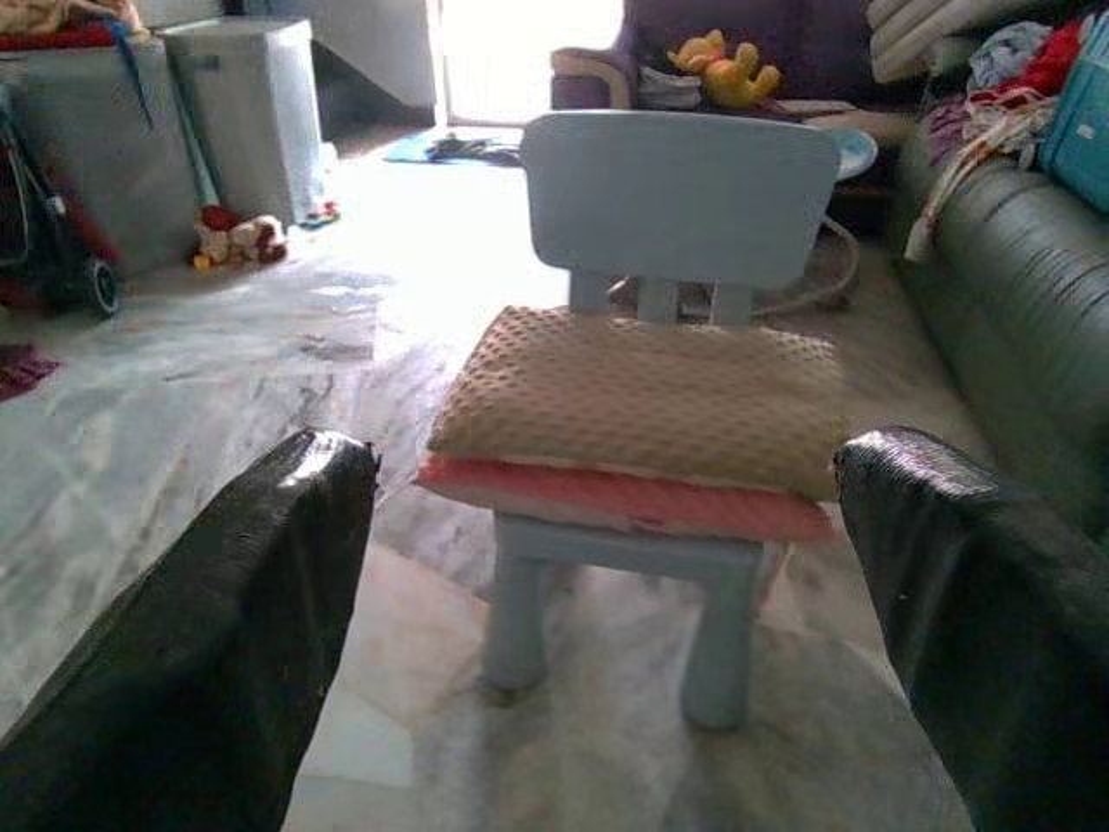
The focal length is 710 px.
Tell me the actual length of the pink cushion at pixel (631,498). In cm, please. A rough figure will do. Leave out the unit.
43

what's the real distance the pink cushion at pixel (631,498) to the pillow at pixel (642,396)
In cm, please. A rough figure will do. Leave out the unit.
11

